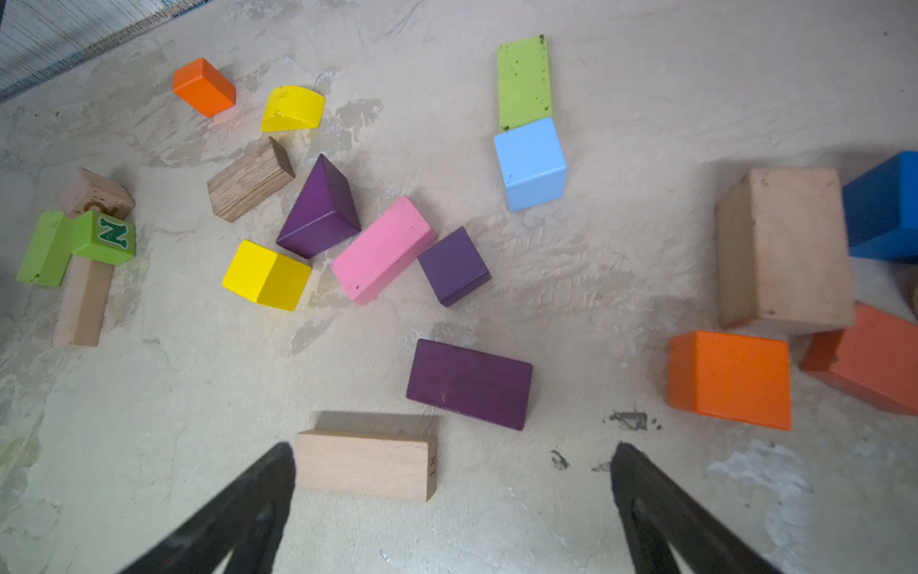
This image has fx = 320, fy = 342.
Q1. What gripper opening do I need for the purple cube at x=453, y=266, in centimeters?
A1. roughly 3.1 centimeters

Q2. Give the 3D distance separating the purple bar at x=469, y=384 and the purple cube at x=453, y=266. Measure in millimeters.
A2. Approximately 58 millimeters.

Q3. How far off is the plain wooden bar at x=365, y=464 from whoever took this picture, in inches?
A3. It's about 6.4 inches away.

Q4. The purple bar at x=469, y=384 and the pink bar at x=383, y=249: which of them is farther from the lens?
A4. The pink bar is the farther one.

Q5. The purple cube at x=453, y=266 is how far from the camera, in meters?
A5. Looks like 0.176 meters.

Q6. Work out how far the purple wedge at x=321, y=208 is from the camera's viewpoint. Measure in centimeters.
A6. Estimated at 19.0 centimeters.

